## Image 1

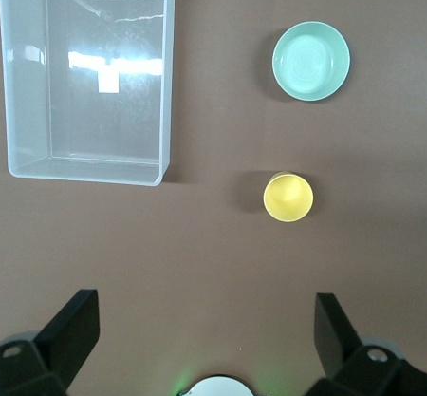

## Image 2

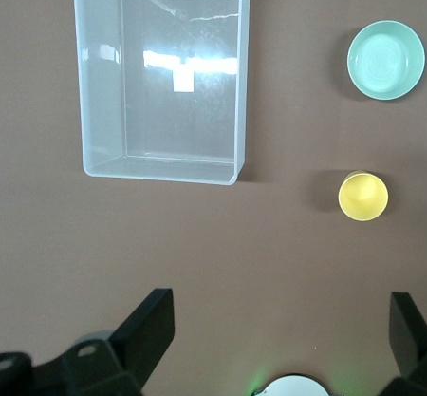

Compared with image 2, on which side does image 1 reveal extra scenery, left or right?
Right
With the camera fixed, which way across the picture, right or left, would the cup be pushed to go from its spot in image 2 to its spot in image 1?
Left
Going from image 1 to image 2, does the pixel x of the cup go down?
No
